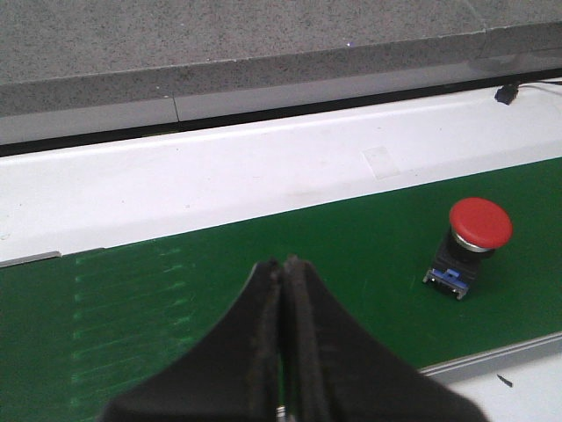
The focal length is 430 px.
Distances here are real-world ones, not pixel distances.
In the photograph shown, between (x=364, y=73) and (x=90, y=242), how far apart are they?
35.2 cm

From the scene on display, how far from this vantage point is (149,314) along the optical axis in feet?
1.02

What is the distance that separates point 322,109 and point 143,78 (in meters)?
0.22

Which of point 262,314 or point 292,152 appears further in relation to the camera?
point 292,152

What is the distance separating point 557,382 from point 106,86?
49.5 cm

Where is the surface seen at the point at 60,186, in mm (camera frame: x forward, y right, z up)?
(470, -240, 5)

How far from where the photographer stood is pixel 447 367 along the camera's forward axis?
0.961ft

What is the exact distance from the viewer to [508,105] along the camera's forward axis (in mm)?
561

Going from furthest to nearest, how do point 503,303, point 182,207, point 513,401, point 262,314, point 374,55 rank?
point 374,55 > point 182,207 > point 513,401 > point 503,303 > point 262,314

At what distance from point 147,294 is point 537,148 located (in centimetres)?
46.5

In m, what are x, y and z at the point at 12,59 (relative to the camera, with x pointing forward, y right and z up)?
(0.455, -0.282, 0.139)

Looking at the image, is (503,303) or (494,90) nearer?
(503,303)

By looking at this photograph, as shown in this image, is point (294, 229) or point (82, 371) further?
point (294, 229)

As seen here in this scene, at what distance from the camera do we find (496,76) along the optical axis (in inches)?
23.05

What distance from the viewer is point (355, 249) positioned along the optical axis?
1.135 ft

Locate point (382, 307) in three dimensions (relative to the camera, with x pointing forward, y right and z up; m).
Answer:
(0.315, 0.073, -0.084)

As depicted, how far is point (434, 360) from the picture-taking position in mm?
292

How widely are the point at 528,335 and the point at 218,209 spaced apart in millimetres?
294

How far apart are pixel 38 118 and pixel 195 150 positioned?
6.78 inches

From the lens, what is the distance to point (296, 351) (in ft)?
0.27

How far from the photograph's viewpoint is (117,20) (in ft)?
1.66

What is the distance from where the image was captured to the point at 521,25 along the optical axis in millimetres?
504

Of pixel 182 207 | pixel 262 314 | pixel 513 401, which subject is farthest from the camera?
pixel 182 207
